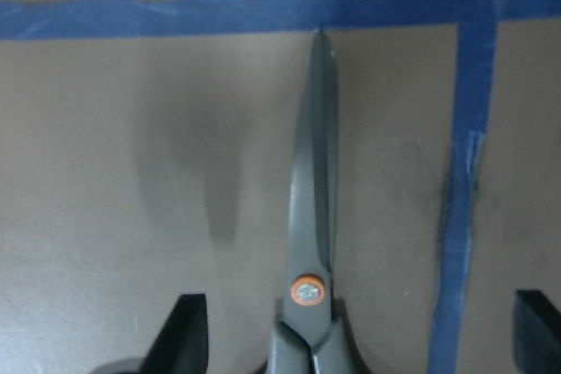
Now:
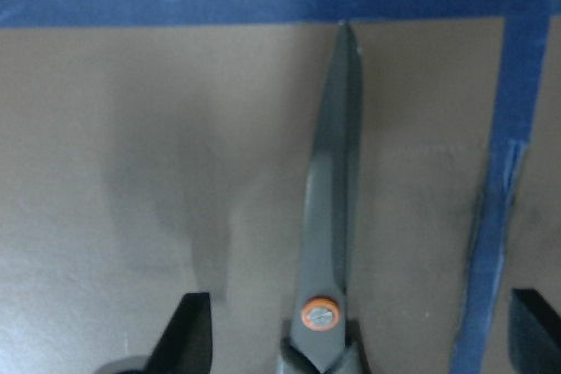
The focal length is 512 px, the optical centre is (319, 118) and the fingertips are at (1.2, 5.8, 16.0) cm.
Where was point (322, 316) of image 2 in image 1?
[309, 292]
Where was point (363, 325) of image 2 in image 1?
[348, 304]
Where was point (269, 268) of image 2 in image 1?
[262, 250]
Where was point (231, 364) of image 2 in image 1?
[232, 340]
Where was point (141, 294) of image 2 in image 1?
[149, 276]
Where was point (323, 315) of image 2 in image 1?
[310, 291]
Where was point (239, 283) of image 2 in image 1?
[236, 264]
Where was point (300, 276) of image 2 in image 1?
[289, 256]
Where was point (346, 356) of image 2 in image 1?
[333, 331]
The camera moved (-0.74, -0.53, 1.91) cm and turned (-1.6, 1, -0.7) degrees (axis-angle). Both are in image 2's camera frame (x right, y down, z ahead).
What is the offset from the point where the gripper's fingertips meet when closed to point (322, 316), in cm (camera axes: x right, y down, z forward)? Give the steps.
Match in image 1: (309, 292)
Lens distortion: small
With the camera's turn undone = (309, 292) rotated by (1.6, -1, 0.7) degrees = (298, 276)
Disparity in y = 276 - 316 = -40 px
Pixels from centre = 276 - 118 = 158 px
Depth = (focal length * move down - pixels from centre * move ahead) / disparity = (512 * (-0.53) - 158 * 1.91) / (-40) = (-271.36 - 301.78) / (-40) = -573.14 / (-40) = 14.3 cm
Right of the camera = (x - centre x) * depth / focal length = (322 - 319) * 14.3 / 512 = 0.1 cm
Down from the camera = (y - centre y) * depth / focal length = (316 - 118) * 14.3 / 512 = 5.5 cm
From the fingertips = (right, down, depth) - fingertips = (0.1, 5.5, 14.3) - (1.2, 5.8, 16.0) = (-1.1, -0.3, -1.7) cm
If I closed now, would that point be between the fingertips? yes
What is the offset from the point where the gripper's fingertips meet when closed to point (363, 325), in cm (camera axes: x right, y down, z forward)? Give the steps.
Match in image 1: (348, 304)
Lens distortion: small
With the camera's turn undone = (348, 304) rotated by (1.6, -1, 0.7) degrees = (337, 288)
Disparity in y = 288 - 325 = -37 px
Pixels from centre = 288 - 118 = 170 px
Depth = (focal length * move down - pixels from centre * move ahead) / disparity = (512 * (-0.53) - 170 * 1.91) / (-37) = (-271.36 - 324.7) / (-37) = -596.06 / (-37) = 16.1 cm
Right of the camera = (x - centre x) * depth / focal length = (363 - 319) * 16.1 / 512 = 1.4 cm
Down from the camera = (y - centre y) * depth / focal length = (325 - 118) * 16.1 / 512 = 6.5 cm
From the fingertips = (right, down, depth) - fingertips = (1.4, 6.5, 16.1) - (1.2, 5.8, 16.0) = (0.2, 0.7, 0.1) cm
If I closed now, would that point be between the fingertips? yes
